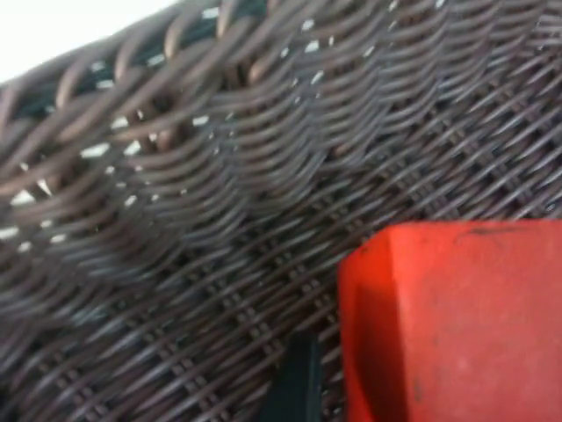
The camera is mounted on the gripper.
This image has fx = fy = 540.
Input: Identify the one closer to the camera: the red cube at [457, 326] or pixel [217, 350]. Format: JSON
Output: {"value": "red cube at [457, 326]"}
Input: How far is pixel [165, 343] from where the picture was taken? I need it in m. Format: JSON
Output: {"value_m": 0.146}
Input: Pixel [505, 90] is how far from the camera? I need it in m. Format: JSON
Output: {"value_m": 0.179}
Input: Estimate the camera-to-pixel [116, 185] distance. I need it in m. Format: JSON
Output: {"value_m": 0.120}
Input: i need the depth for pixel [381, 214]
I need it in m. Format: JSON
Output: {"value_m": 0.164}
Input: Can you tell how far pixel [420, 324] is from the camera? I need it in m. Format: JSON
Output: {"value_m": 0.102}
